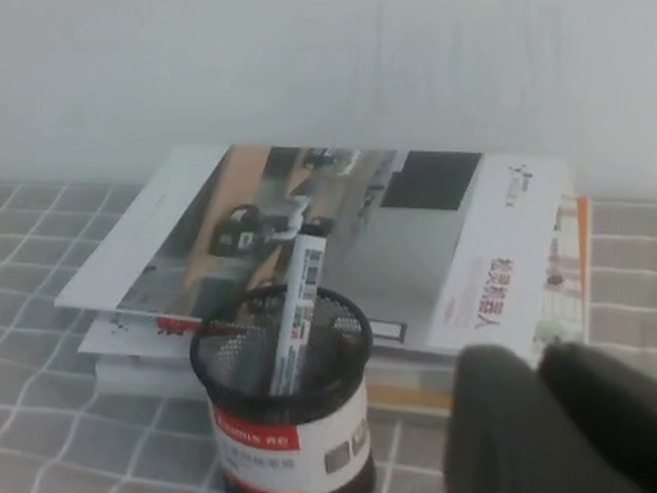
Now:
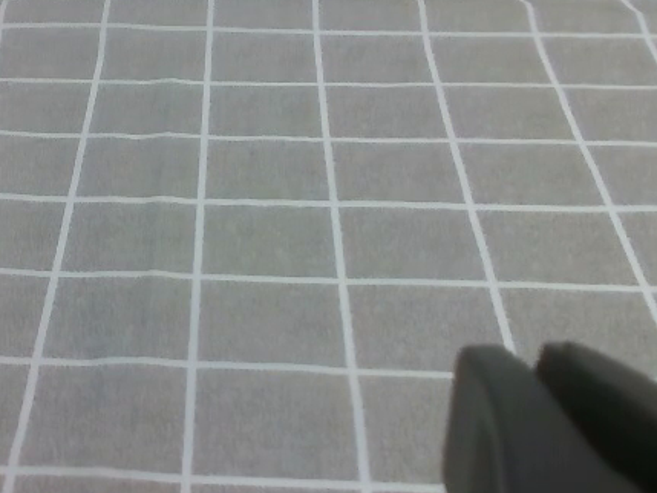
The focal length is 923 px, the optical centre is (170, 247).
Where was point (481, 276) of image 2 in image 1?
out of view
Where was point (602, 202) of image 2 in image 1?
out of view
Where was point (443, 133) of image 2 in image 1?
out of view
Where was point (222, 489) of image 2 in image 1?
out of view
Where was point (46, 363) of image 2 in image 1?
out of view
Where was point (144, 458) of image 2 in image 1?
out of view
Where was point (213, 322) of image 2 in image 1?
out of view
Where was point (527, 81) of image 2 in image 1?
out of view
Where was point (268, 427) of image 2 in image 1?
out of view
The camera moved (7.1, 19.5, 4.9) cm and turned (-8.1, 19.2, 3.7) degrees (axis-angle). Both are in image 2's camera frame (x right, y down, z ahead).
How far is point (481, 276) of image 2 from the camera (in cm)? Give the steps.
Match in image 1: out of view, so can't triangulate
Estimated depth ≈ 30.5 cm
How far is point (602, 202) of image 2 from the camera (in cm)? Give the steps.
Match in image 1: out of view, so can't triangulate
Estimated depth ≈ 33.2 cm
